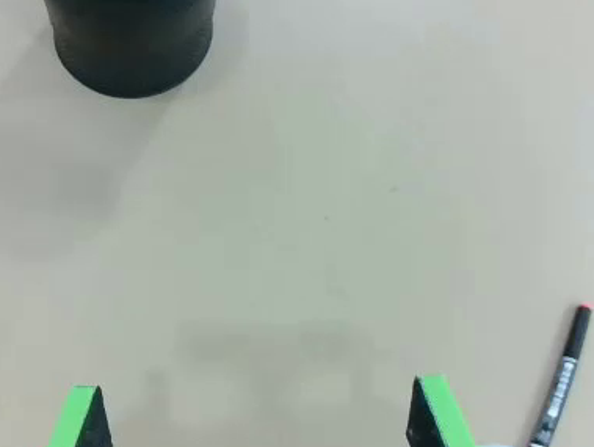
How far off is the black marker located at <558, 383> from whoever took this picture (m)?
It's 0.292 m away.
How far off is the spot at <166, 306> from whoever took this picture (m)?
It's 0.256 m away.
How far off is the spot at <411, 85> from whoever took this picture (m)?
It's 0.305 m away.
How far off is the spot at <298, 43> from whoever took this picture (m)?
It's 0.294 m away.
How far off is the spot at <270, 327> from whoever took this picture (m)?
It's 0.266 m away.
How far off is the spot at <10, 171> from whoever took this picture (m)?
It's 0.248 m away.
